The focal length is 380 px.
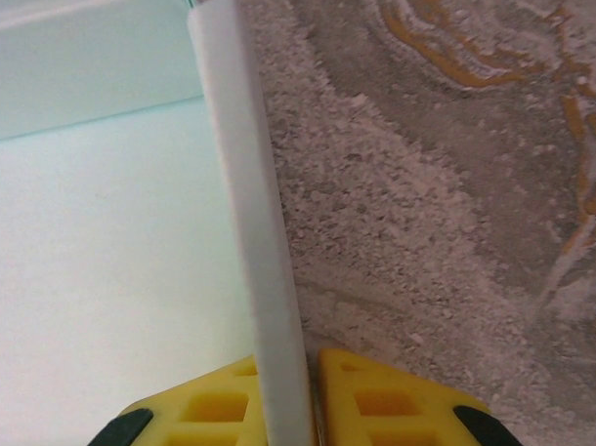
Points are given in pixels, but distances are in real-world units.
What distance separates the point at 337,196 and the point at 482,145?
0.114 ft

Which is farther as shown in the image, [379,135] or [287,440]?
[379,135]

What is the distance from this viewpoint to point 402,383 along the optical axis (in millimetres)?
72

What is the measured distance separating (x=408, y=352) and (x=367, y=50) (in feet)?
0.24

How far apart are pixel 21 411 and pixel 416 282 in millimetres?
107

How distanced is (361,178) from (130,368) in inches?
2.89

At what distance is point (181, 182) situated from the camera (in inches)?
3.53

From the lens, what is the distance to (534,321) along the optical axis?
8.8 cm

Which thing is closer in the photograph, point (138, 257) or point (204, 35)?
point (204, 35)

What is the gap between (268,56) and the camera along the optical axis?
0.09 m

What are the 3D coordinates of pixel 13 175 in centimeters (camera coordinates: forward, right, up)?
(9.4, -7.1, 1.2)

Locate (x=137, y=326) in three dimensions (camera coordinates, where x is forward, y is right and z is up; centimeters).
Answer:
(9.3, -3.9, -2.5)

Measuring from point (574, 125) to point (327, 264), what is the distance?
2.50 inches

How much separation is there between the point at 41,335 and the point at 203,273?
0.05 metres

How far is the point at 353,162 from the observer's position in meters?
0.09

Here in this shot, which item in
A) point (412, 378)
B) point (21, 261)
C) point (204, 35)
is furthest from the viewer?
point (21, 261)

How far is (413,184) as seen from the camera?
0.291ft

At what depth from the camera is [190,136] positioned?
89 millimetres

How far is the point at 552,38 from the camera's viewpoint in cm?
8.2

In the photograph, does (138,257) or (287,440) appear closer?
(287,440)

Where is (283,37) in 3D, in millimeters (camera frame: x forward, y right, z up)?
(89, -3, 44)

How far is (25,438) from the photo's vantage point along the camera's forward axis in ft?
0.33

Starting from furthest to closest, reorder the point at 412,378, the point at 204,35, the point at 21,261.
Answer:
1. the point at 21,261
2. the point at 412,378
3. the point at 204,35
